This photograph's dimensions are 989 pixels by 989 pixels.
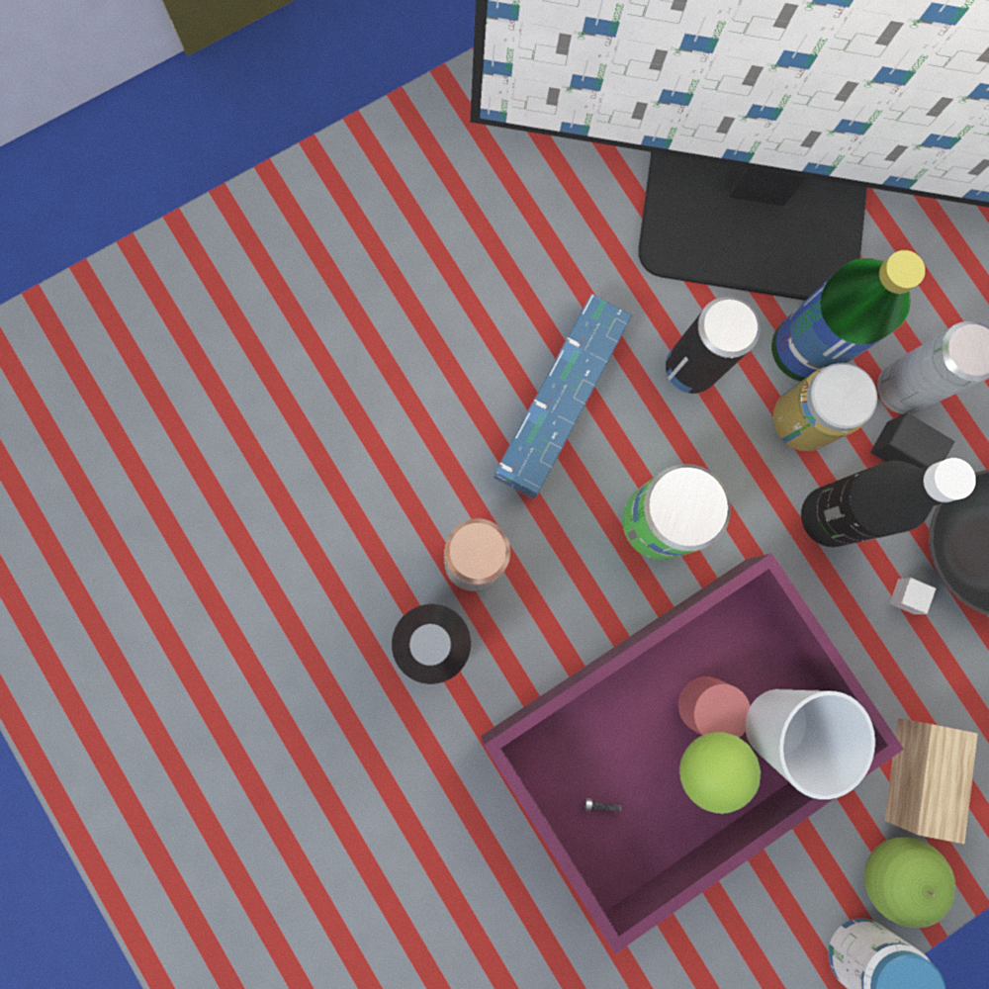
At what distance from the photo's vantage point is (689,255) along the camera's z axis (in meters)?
0.960

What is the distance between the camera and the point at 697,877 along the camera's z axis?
0.820 m

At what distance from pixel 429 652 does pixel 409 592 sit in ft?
0.634

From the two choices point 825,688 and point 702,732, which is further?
point 825,688

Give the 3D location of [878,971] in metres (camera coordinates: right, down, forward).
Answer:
(0.311, 0.386, 0.791)

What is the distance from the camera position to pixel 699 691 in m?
0.857

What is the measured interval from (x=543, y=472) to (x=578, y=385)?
89 mm

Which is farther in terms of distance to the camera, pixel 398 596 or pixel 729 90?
pixel 398 596

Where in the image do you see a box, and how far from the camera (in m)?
(562, 397), 0.907 m

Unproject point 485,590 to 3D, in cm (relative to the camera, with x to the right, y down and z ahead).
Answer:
(-0.9, 9.0, 91.4)

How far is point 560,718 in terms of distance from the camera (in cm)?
89.8

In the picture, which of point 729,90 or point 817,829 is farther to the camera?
point 817,829

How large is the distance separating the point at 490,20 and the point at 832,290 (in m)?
0.349

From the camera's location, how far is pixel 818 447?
92.5cm

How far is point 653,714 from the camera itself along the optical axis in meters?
0.903

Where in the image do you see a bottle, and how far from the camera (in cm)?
(882, 500), 78.2 cm

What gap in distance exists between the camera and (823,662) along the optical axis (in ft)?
2.841

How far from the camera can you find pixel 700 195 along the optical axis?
38.17 inches

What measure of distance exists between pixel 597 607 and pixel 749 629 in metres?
0.144
